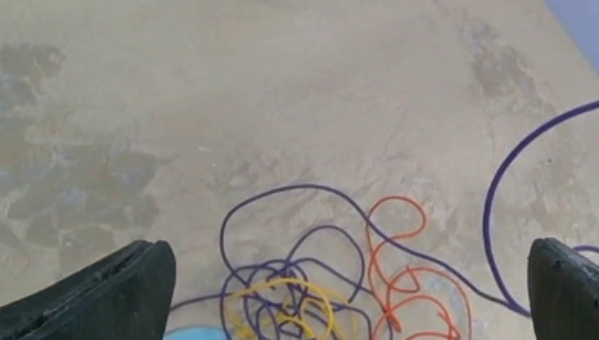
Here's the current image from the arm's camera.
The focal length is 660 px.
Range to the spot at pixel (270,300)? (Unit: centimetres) 38.4
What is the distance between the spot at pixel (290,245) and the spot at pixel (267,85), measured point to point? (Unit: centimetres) 11.7
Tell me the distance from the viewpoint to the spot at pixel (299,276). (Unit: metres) 0.401
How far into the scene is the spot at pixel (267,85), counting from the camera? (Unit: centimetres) 45.7
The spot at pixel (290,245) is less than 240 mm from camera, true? No.
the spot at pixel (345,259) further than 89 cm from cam No.
